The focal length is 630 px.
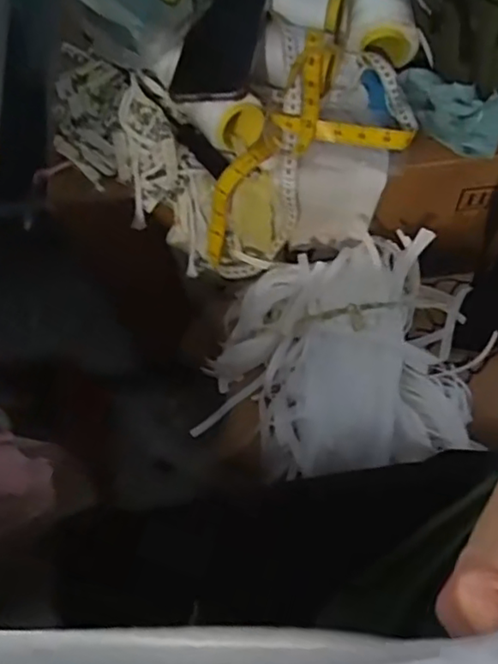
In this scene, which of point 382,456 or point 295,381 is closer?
point 382,456

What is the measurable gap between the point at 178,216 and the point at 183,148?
73 mm

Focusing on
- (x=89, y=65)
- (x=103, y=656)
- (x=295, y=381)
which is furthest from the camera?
(x=89, y=65)

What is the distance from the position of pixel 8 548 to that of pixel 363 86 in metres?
0.580

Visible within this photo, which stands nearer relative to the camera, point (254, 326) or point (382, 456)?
point (382, 456)

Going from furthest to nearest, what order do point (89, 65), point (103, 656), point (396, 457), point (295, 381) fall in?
point (89, 65), point (295, 381), point (396, 457), point (103, 656)

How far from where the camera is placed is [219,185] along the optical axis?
0.632 m

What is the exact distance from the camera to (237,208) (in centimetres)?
67.6

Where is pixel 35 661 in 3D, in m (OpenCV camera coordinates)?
(-0.093, 0.145, 0.283)

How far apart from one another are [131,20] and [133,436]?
674 mm

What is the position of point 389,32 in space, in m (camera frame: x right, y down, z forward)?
(0.149, -0.313, 0.656)

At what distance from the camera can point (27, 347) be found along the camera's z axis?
101.8 centimetres

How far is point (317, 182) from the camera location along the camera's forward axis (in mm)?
647

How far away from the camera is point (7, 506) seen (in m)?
0.523

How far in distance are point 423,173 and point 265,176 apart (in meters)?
0.169

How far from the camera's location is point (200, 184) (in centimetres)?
65.4

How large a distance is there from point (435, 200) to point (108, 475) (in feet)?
2.301

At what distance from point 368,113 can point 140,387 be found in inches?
23.41

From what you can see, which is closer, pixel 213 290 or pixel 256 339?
pixel 256 339

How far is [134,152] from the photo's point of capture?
2.188ft

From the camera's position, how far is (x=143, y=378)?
3.500 ft

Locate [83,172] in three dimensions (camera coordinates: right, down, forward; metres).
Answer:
(-0.166, -0.162, 0.667)

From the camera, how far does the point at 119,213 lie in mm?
672
